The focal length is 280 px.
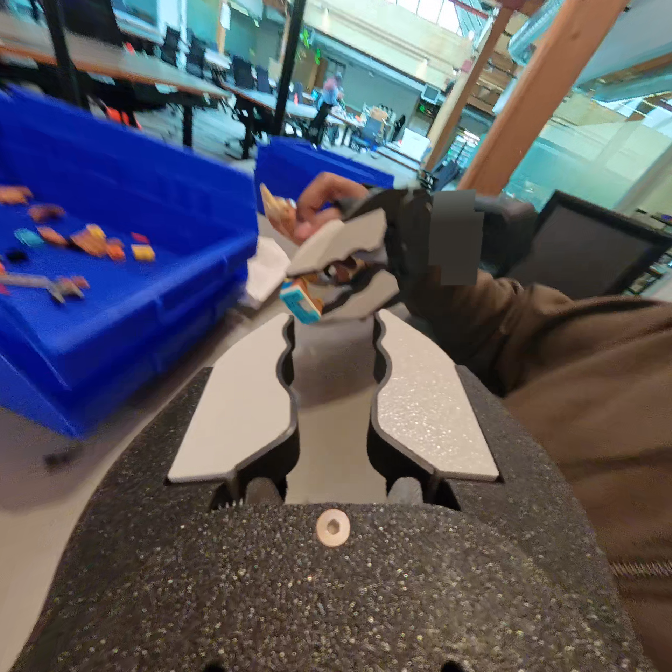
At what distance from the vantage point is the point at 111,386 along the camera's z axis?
0.587 feet

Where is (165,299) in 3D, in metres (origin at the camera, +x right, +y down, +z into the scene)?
(-0.114, -0.025, 0.188)

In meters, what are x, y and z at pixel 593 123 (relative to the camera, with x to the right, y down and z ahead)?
(2.897, -2.396, 3.177)

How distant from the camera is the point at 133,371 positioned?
0.19 meters

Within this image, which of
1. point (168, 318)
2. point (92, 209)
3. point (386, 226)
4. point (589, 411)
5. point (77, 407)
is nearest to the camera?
point (77, 407)

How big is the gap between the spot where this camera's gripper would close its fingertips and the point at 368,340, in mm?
262

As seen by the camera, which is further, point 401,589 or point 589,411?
point 589,411

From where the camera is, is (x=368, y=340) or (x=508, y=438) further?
(x=368, y=340)

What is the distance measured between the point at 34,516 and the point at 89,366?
0.316 ft

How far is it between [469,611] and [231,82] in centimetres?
567.0

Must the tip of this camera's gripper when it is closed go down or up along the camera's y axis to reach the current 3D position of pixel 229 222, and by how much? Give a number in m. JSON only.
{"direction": "up", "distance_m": 0.105}

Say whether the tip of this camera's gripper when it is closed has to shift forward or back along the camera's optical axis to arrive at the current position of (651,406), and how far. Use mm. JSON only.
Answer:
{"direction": "forward", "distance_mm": 90}

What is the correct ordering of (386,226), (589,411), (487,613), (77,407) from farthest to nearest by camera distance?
1. (589,411)
2. (386,226)
3. (77,407)
4. (487,613)

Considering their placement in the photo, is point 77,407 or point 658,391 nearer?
point 77,407

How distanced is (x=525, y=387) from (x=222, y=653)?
0.40m

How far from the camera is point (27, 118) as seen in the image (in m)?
0.28

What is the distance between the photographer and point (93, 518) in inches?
2.15

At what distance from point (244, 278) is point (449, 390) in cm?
27.6

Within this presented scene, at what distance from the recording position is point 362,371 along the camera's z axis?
0.35 meters

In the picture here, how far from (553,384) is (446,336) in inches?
5.56

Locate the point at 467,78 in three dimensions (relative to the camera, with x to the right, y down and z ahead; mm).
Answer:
(2099, -4100, 4491)

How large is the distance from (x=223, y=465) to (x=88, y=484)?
0.19 meters

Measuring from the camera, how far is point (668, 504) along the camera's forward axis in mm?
184

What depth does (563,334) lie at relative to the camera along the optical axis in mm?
350

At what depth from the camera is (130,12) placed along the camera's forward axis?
178.19 inches

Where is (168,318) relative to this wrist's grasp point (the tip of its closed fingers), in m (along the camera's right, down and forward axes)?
(-0.116, -0.003, 0.053)

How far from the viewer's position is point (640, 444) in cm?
21.8
